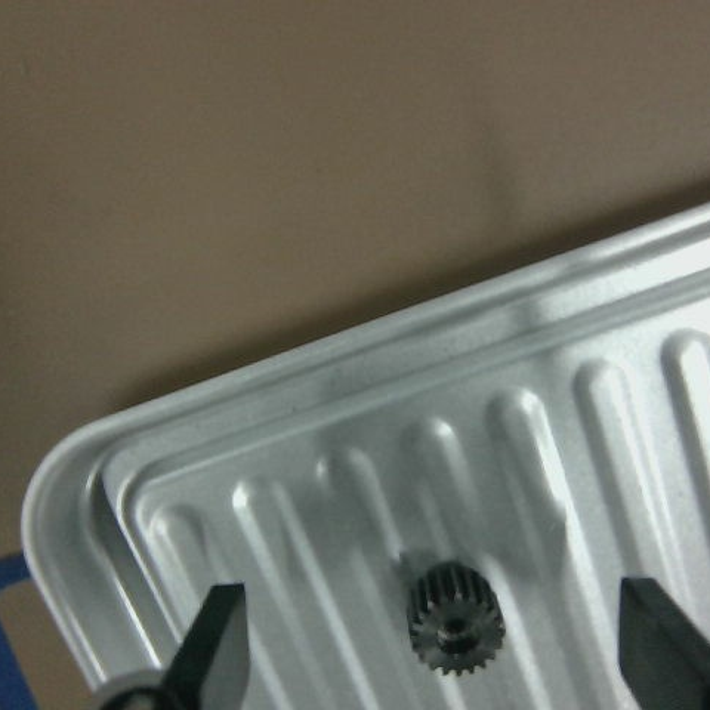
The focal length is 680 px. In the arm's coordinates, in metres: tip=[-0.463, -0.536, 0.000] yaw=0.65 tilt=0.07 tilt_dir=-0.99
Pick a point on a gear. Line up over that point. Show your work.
Gear: at (456, 620)
Spot straight below the gripper: (430, 607)
Offset right in the image ≈ 0.006 m
Offset up in the image ≈ 0.001 m
Image right, in the arm's axes = (cos(yaw), sin(yaw)) = (cos(0.65), sin(0.65)) = (0.796, 0.605)
Image up, in the arm's axes = (-sin(yaw), cos(yaw)) = (-0.605, 0.796)
Move = offset right × image right + offset up × image up = 0.006 × (0.796, 0.605) + 0.001 × (-0.605, 0.796) = (0.004, 0.004) m
Goal = tip + move = (-0.463, -0.536) + (0.004, 0.004) = (-0.459, -0.532) m
Length of the move = √(0.004² + 0.004²) = 0.006 m
Already lined up (within 0.02 m)? 0.006 < 0.02, so yes
